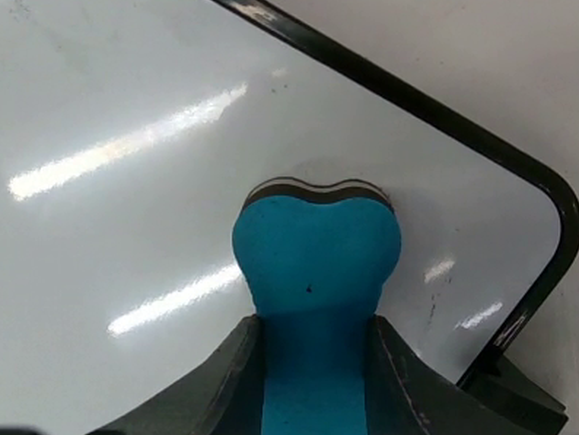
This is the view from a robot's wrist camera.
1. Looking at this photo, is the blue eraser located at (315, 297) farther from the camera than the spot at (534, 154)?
No
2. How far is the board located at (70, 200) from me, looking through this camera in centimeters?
Roughly 15.8 centimetres
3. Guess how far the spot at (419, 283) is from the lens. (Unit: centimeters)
Roughly 15.8 centimetres
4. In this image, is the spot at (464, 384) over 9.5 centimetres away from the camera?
Yes
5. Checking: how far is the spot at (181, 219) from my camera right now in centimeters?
Roughly 15.8 centimetres
